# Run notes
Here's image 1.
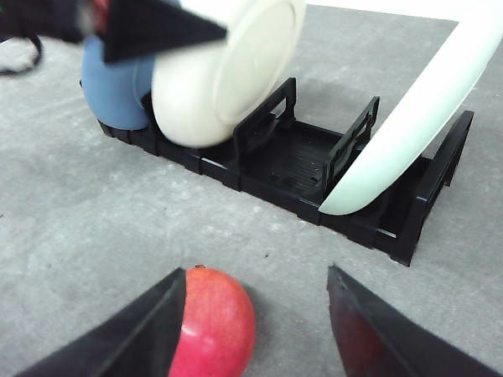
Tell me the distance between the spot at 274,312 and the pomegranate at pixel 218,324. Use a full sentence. The vector from the spot at 274,312 to the pomegranate at pixel 218,324 has a length of 8.1 centimeters.
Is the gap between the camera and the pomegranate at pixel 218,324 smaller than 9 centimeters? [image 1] nope
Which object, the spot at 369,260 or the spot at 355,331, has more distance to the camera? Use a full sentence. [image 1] Out of the spot at 369,260 and the spot at 355,331, the one further from the camera is the spot at 369,260.
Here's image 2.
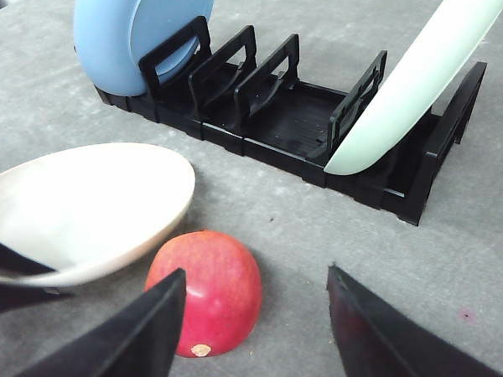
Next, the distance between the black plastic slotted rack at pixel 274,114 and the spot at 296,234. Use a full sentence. The distance from the black plastic slotted rack at pixel 274,114 to the spot at 296,234 is 15.1 centimeters.
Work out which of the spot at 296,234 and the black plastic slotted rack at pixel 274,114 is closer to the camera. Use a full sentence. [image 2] Out of the spot at 296,234 and the black plastic slotted rack at pixel 274,114, closest to the camera is the spot at 296,234.
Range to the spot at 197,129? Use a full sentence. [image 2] The estimated depth of the spot at 197,129 from the camera is 40.9 centimeters.
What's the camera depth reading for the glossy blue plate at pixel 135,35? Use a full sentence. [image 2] The depth of the glossy blue plate at pixel 135,35 is 36.8 centimeters.
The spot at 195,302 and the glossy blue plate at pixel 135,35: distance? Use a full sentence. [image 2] The direct distance between the spot at 195,302 and the glossy blue plate at pixel 135,35 works out to 27.1 centimeters.
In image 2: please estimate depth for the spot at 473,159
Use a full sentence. The z-distance from the camera to the spot at 473,159 is 34.2 centimeters.
